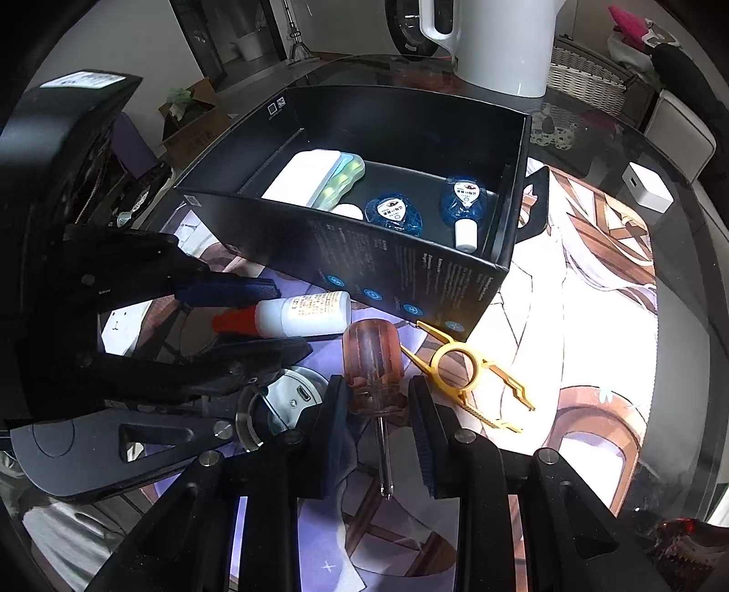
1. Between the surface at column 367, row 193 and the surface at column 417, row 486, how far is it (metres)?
0.186 metres
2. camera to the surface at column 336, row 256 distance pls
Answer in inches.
4.6 inches
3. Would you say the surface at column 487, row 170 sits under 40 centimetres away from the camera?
Yes
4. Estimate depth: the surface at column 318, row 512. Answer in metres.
0.117 metres
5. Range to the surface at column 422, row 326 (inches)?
5.6 inches
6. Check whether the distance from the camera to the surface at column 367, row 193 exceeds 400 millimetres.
No
